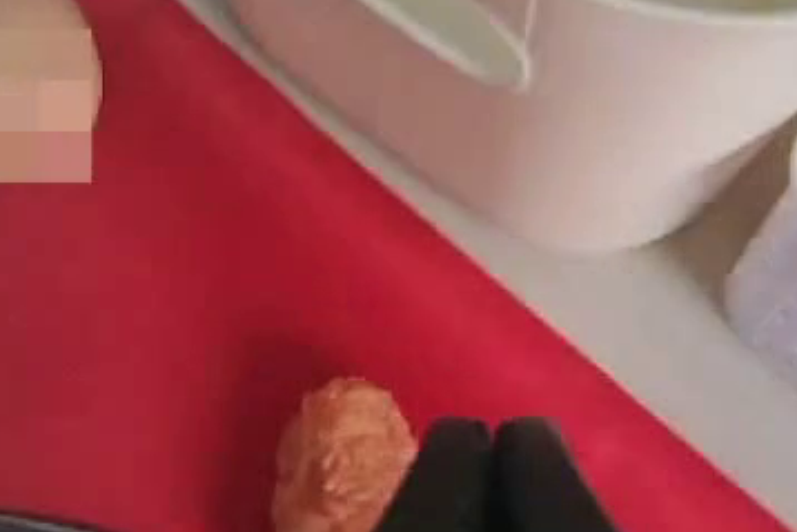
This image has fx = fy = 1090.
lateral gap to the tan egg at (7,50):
Left by 0.114 meters
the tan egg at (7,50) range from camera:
0.264 meters
